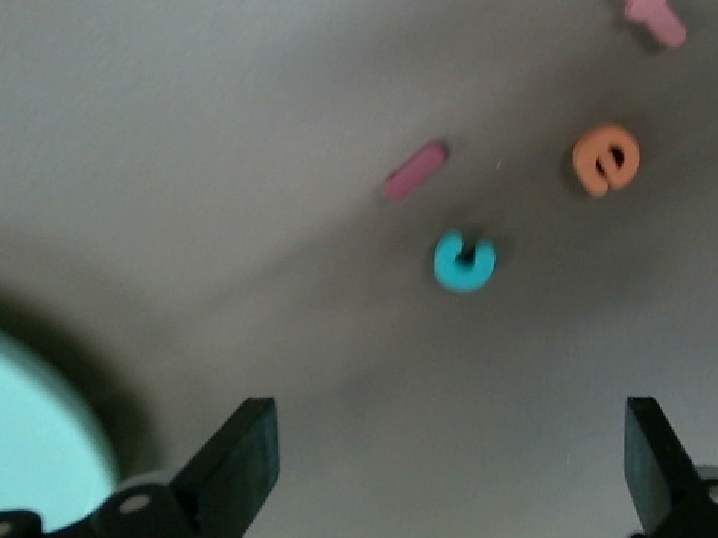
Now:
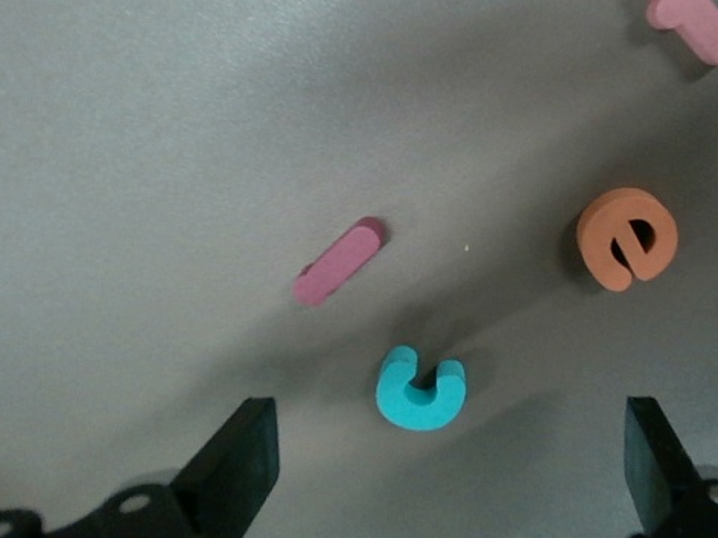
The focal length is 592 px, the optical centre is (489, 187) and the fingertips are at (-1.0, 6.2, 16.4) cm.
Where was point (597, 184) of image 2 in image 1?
[587, 122]
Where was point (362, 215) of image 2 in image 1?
[431, 138]
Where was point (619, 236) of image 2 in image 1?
[601, 157]
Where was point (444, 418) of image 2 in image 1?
[479, 283]
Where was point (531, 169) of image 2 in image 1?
[544, 111]
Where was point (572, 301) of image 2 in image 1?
[569, 200]
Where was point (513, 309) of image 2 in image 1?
[529, 205]
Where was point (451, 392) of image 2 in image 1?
[484, 264]
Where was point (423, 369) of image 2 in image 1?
[467, 246]
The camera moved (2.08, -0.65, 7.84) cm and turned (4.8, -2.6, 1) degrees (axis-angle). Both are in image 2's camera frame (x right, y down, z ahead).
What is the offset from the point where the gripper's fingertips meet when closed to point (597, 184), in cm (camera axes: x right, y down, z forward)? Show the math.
Match in image 1: (587, 122)
Lens distortion: small
Corrected for the turn = (587, 122) rotated by (-4.8, 2.6, -1) degrees = (613, 170)
Disparity in x = 613 - 597 = 16 px
Pixels from centre = 613 - 489 = 124 px
Depth = (focal length * move right - pixels from centre * move ahead) / disparity = (592 * 2.08 - 124 * 7.84) / 16 = (1231.36 - 972.16) / 16 = 259.2 / 16 = 16.2 cm
Right of the camera = (x - centre x) * depth / focal length = (597 - 489) * 16.2 / 592 = 3.0 cm
Down from the camera = (y - centre y) * depth / focal length = (184 - 187) * 16.2 / 592 = -0.1 cm
From the fingertips = (right, down, depth) - fingertips = (3.0, -0.1, 16.2) - (-1.0, 6.2, 16.4) = (4.0, -6.3, -0.2) cm
Between the fingers? no
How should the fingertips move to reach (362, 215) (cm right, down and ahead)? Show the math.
Match in image 1: (431, 138)
Lens distortion: small
Corrected for the turn = (431, 138) rotated by (-4.8, 2.6, -1) degrees = (458, 189)
Disparity in x = 458 - 362 = 96 px
Pixels from centre = 458 - 489 = -31 px
Depth = (focal length * move right - pixels from centre * move ahead) / disparity = (592 * 2.08 - (-31) * 7.84) / 96 = (1231.36 - (-243.04)) / 96 = 1474.4 / 96 = 15.4 cm
Right of the camera = (x - centre x) * depth / focal length = (362 - 489) * 15.4 / 592 = -3.3 cm
Down from the camera = (y - centre y) * depth / focal length = (215 - 187) * 15.4 / 592 = 0.7 cm
From the fingertips = (right, down, depth) - fingertips = (-3.3, 0.7, 15.4) - (-1.0, 6.2, 16.4) = (-2.3, -5.5, -1.0) cm
Between the fingers? no
